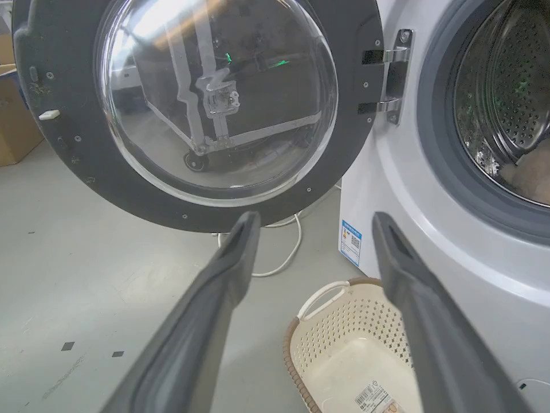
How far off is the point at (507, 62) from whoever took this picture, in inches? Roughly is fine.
22

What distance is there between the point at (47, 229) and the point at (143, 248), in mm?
393

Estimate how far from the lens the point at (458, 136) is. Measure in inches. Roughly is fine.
17

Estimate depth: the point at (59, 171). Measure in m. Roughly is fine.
1.37

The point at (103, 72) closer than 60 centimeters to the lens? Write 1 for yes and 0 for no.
1

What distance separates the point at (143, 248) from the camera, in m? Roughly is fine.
0.88

